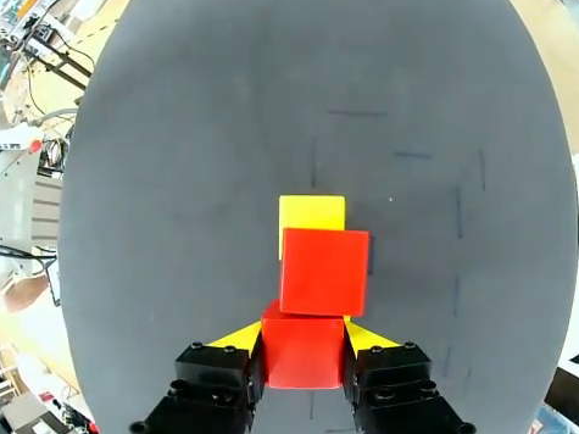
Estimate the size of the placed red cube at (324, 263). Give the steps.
Real span: about 2.9 cm
Edge pixels: (321, 314), (327, 229)
Span in the image = sqrt((327 - 321)^2 + (314 - 229)^2) = 85 px
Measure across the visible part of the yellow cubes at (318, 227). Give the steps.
Real span: about 2.9 cm
Edge pixels: (279, 227), (344, 227)
Span in the image = 344 - 279 = 65 px
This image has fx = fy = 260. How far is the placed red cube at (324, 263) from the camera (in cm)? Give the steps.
Distance from the camera = focal length * real span / span in the image = 260 * 2.9 / 85 = 8.9 cm
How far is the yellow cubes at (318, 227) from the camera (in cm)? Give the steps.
Distance from the camera = focal length * real span / span in the image = 260 * 2.9 / 65 = 11.6 cm
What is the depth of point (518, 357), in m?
0.194
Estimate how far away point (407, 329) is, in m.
0.200
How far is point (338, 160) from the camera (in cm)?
20.5
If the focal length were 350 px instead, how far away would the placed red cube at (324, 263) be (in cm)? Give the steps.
Distance from the camera = focal length * real span / span in the image = 350 * 2.9 / 85 = 11.9 cm
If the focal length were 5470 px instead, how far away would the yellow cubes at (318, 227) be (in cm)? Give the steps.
Distance from the camera = focal length * real span / span in the image = 5470 * 2.9 / 65 = 244.0 cm
